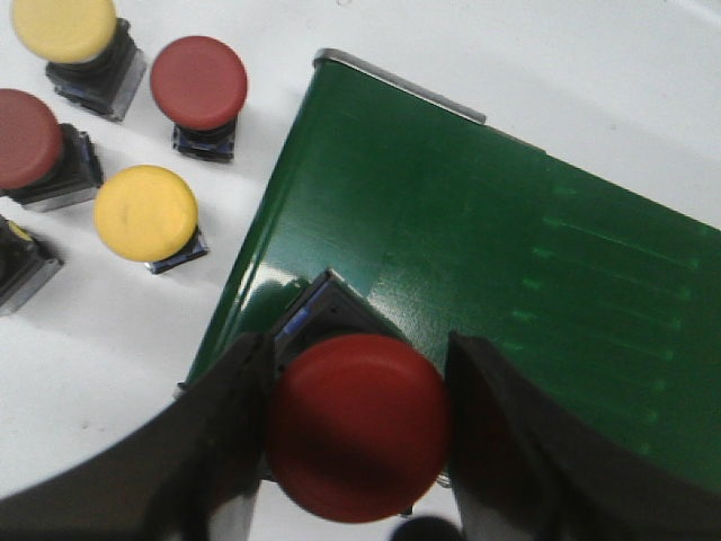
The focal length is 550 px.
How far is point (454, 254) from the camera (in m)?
0.244
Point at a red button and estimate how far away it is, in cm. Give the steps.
Pixel: (358, 433)
Edge pixels: (266, 428), (447, 428)
Size in the image = 447 − 266 = 181 px
Actual size ≈ 3.7 cm
Distance = focal length × actual size / size in the image = 550 × 3.7 / 181 = 11.2 cm
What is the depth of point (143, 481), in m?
0.064
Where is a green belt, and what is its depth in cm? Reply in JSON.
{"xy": [484, 259], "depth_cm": 24.6}
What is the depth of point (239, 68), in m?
0.228
